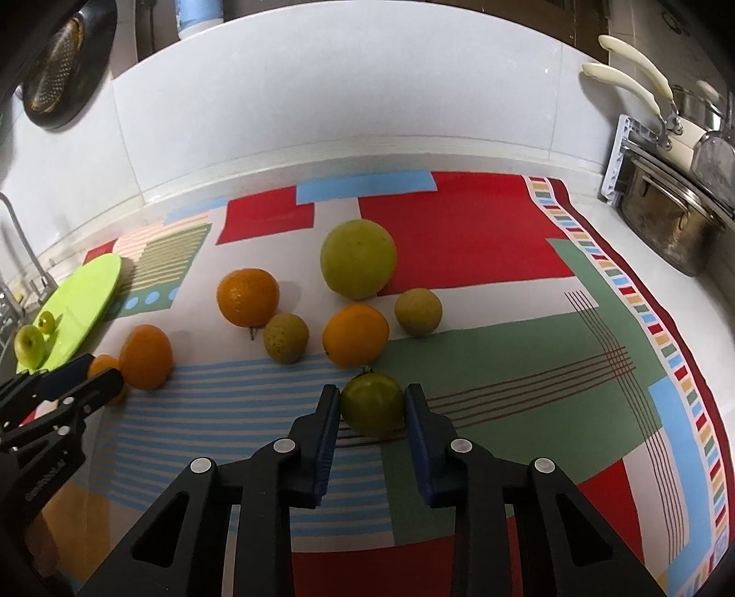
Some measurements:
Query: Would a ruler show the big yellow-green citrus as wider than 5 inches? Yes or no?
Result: No.
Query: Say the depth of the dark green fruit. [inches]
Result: About 4.2 inches.
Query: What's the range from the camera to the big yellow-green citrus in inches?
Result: About 6.3 inches.
